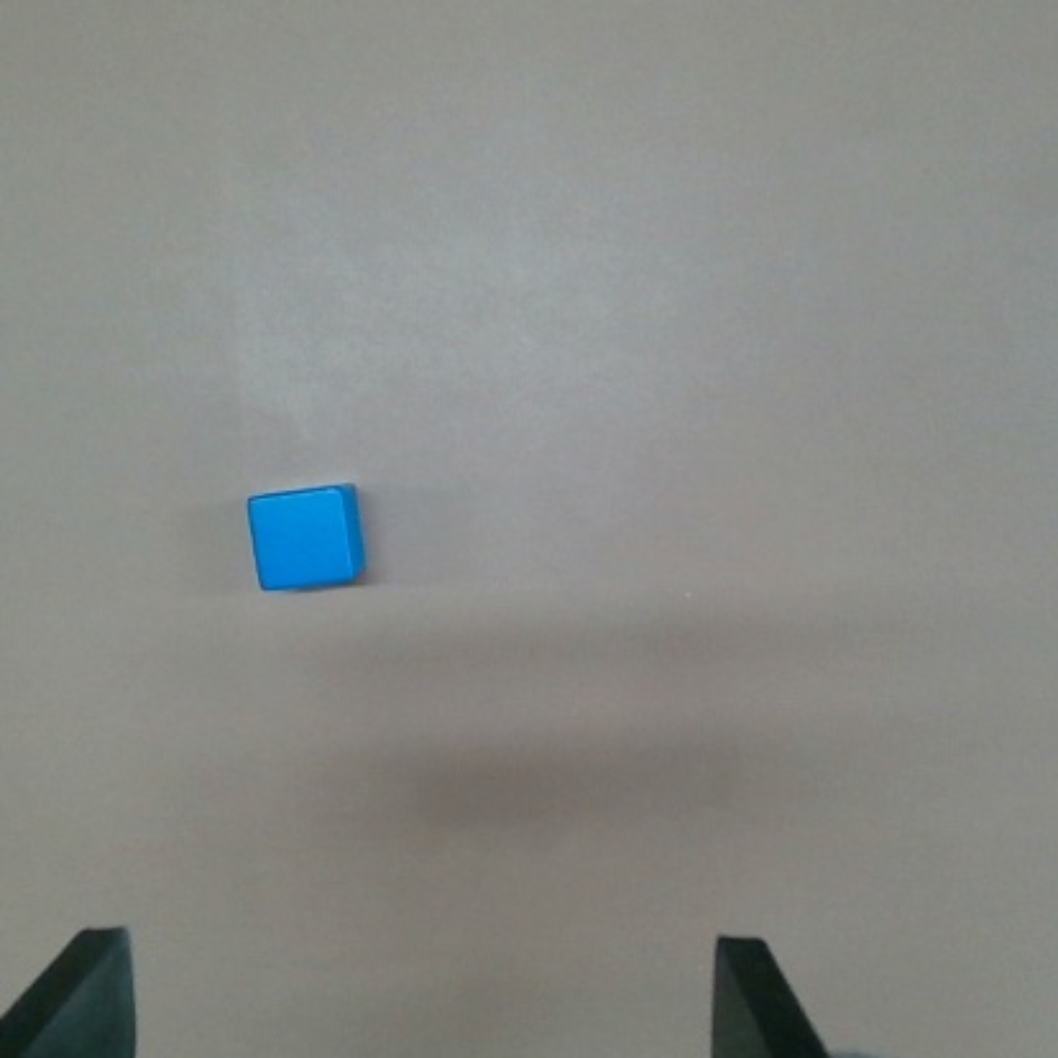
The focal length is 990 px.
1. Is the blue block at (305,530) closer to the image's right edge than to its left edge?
no
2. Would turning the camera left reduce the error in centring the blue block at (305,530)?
yes
